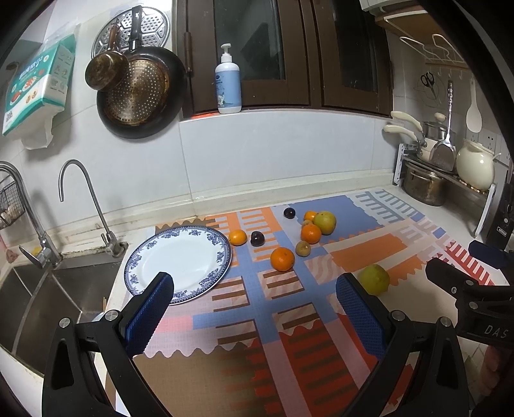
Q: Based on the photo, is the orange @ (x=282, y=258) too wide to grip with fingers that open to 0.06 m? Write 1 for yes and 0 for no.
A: 0
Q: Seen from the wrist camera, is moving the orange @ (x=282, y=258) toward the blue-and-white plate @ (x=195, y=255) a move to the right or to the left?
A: left
